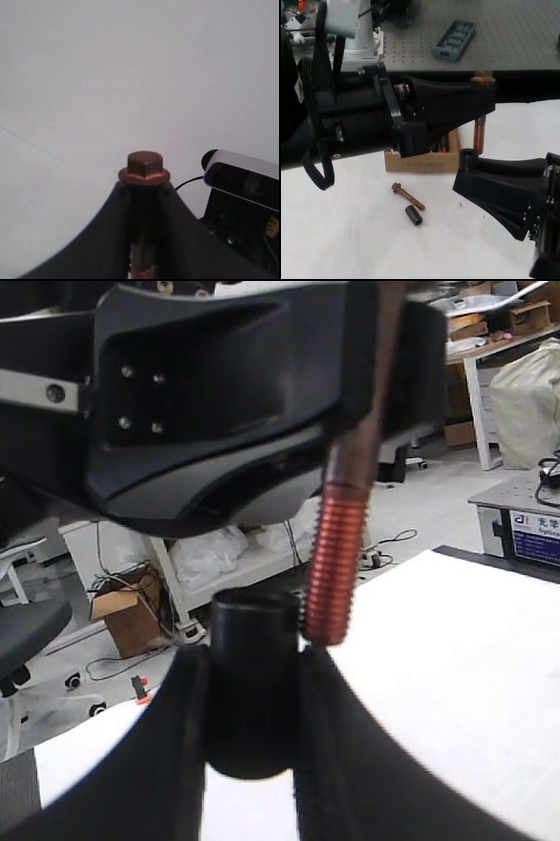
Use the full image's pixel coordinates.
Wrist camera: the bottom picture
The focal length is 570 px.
**Question:** Where along the depth axis is the sleeve at (253, 678), counting from the camera? Give it in inches. No need to be exact. Number only.
**Answer:** 4

